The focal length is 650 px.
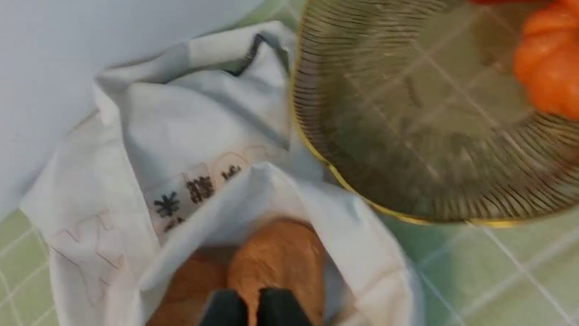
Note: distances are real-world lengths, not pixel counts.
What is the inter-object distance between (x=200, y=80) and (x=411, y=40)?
152 mm

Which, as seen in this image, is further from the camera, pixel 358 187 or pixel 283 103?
pixel 283 103

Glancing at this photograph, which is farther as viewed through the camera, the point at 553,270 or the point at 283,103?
the point at 283,103

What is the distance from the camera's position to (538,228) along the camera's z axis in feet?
1.319

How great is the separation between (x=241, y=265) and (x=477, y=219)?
142 millimetres

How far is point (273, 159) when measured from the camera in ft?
1.466

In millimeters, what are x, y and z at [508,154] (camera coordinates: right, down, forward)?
(135, -5, 419)

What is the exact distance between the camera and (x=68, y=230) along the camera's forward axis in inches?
16.91

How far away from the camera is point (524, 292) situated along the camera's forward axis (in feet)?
1.296

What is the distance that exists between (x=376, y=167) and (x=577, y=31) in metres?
0.142

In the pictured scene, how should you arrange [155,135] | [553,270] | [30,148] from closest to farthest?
[553,270]
[155,135]
[30,148]

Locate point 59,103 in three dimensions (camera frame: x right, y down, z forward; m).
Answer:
(-0.174, -0.045, 0.485)

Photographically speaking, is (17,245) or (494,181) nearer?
(494,181)

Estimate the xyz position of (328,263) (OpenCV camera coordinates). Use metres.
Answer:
(0.024, 0.063, 0.412)

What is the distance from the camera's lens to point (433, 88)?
0.451m

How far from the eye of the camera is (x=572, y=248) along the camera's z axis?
392mm

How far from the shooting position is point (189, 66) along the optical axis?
1.686ft

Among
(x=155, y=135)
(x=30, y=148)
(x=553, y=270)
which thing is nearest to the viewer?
(x=553, y=270)

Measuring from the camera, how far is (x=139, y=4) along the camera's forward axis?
0.456m

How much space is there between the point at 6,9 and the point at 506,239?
1.102 ft

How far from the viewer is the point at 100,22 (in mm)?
448

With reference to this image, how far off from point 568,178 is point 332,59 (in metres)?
0.174

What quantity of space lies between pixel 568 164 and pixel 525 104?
0.155 ft
